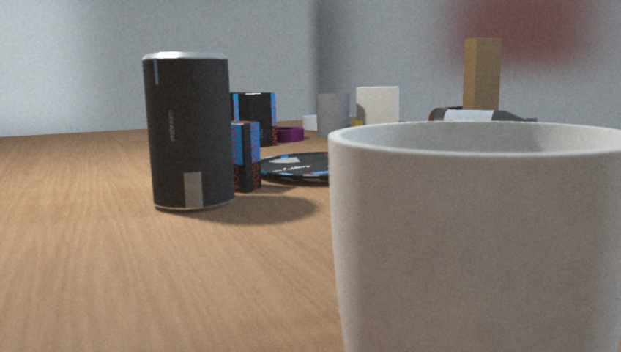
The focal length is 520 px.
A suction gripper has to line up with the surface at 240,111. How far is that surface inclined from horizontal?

90 deg

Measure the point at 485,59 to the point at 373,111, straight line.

210 mm

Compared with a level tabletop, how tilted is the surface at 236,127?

87 deg

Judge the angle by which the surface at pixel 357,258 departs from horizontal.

87 deg

